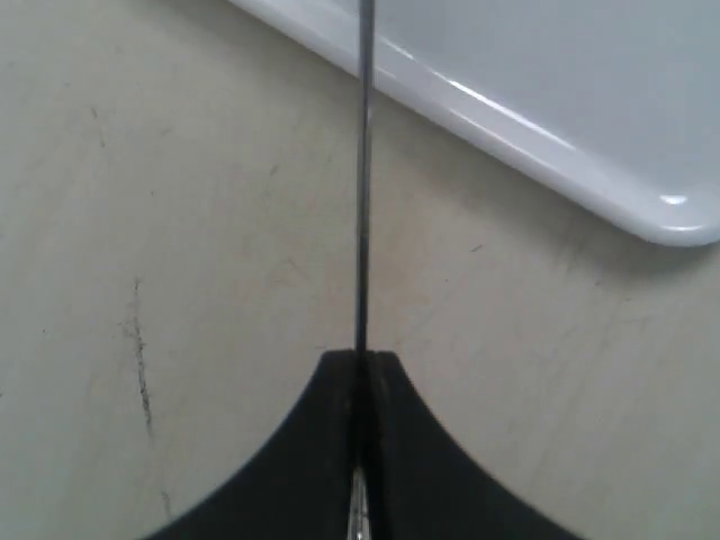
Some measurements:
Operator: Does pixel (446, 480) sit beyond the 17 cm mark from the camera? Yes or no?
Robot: No.
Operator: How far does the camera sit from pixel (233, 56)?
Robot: 20.9 cm from the camera.
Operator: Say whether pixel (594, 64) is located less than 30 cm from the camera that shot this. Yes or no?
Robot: Yes.
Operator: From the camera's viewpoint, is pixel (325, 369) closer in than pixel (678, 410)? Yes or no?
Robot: Yes.
